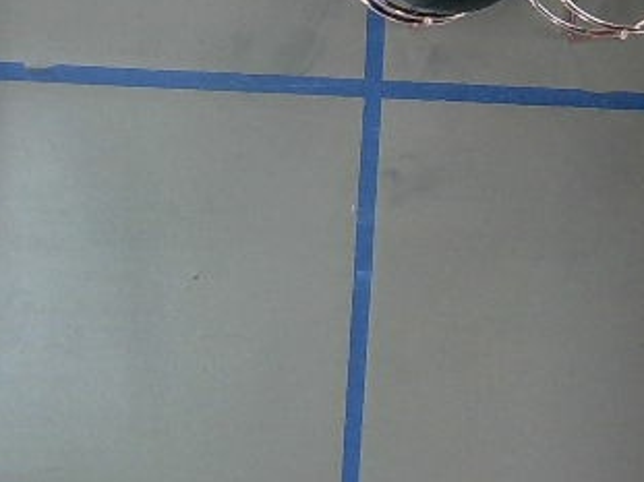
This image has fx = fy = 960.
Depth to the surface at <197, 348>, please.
The surface at <197, 348> sits 21.7 in from the camera.
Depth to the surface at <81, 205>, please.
The surface at <81, 205> sits 21.2 in from the camera.
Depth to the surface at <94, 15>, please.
The surface at <94, 15> sits 20.5 in from the camera.
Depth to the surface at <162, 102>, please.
The surface at <162, 102> sits 20.8 in from the camera.
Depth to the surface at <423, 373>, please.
The surface at <423, 373> sits 21.7 in from the camera.
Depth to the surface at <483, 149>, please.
The surface at <483, 149> sits 20.8 in from the camera.
